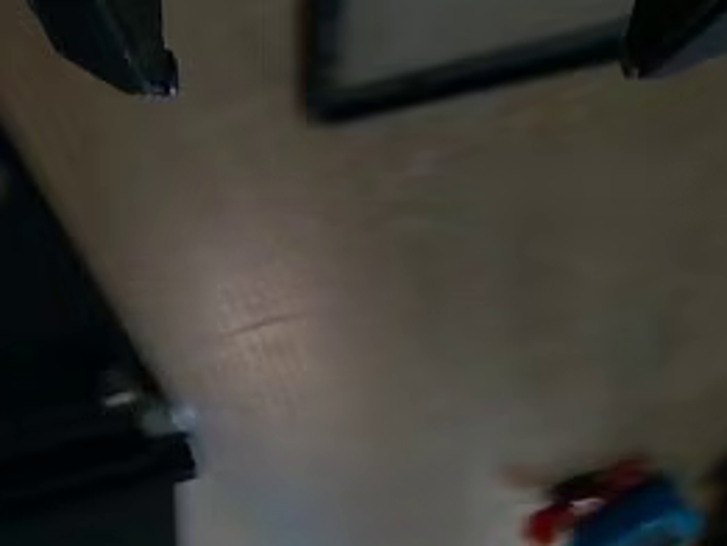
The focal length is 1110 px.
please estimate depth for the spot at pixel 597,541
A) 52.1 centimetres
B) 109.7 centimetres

A

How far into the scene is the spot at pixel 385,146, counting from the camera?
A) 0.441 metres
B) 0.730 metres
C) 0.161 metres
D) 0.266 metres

D

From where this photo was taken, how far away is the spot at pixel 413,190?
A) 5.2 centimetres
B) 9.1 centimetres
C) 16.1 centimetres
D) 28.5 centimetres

D

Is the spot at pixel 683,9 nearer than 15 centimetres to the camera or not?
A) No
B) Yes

B

